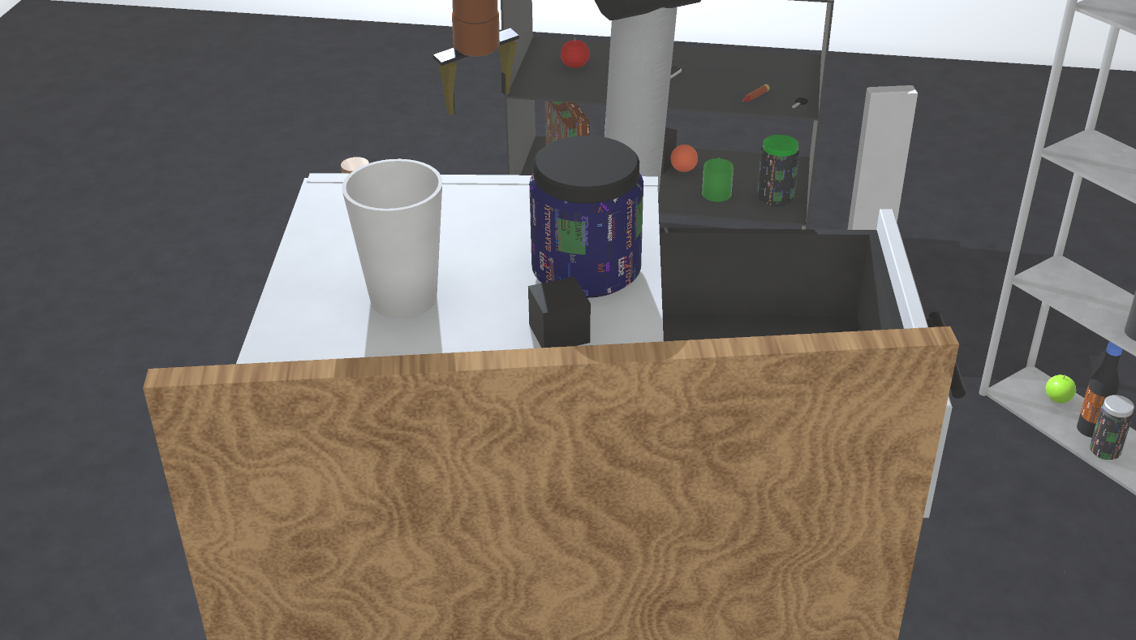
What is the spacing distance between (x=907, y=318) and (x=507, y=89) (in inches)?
40.62

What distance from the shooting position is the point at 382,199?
1.04 meters

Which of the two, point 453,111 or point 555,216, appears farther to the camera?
point 453,111

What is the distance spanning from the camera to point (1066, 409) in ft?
9.88

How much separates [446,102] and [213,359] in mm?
1473

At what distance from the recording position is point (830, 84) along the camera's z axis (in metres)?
4.30

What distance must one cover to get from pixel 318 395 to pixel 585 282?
0.25m

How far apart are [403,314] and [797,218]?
221.9 cm

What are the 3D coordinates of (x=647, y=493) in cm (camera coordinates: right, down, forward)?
(5.7, 12.5, 97.2)

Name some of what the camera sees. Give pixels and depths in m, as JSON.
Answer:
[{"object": "cup", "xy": [397, 233], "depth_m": 0.989}]

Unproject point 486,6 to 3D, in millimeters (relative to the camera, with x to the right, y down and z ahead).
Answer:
(-111, -425, 1833)

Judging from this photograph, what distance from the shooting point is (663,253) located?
122.4cm

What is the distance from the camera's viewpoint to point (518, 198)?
1.19 m

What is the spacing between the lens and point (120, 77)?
4380 millimetres

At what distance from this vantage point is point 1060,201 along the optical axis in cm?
372.3

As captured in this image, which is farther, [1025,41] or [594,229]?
[1025,41]

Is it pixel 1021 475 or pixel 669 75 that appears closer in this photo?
pixel 669 75

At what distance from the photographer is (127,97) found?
427.1cm
